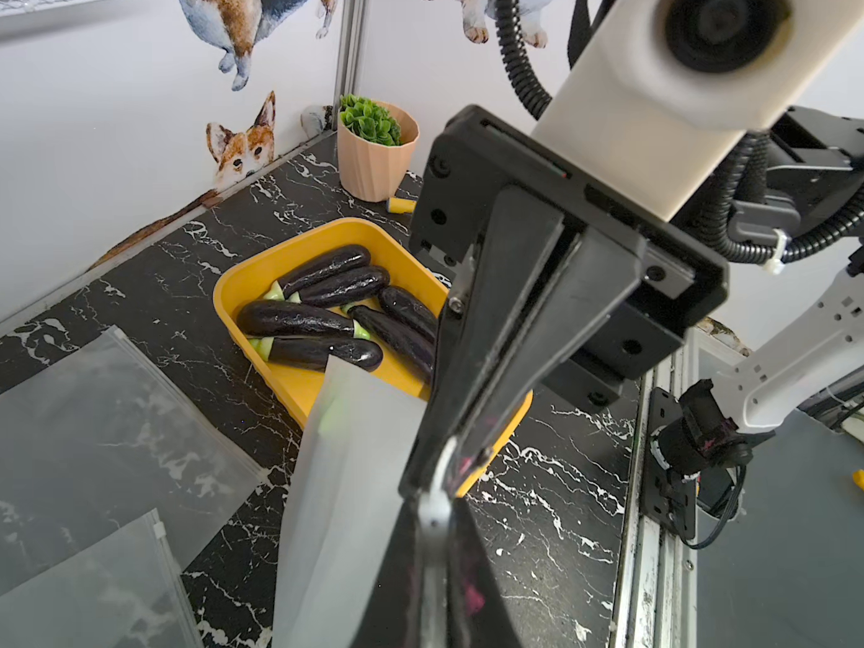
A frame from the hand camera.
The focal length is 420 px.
Input: which side of the image does the black eggplant at (x=299, y=352) need to move toward to line up with the gripper?
Output: Right
Input: Determine whether the dark eggplant at (x=402, y=339) lies to the right or left of the gripper in image coordinates.
Output: Left
Input: Would the fingertips undershoot the level of the dark eggplant at (x=402, y=339) were the gripper moved 0.8 m forward along its axis?
Output: No
